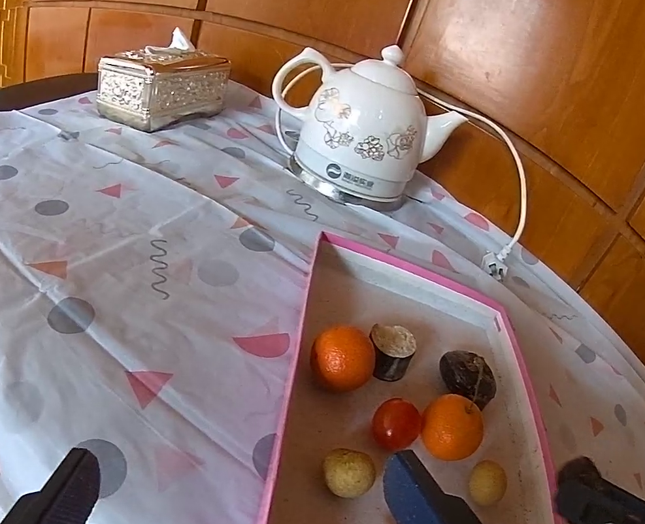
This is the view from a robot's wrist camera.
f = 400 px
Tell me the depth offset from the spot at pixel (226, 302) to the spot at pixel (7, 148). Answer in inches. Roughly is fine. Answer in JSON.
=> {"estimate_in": 3}
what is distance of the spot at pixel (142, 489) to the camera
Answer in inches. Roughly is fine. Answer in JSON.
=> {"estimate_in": 6}
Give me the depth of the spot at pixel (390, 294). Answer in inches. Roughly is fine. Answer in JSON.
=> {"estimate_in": 13}
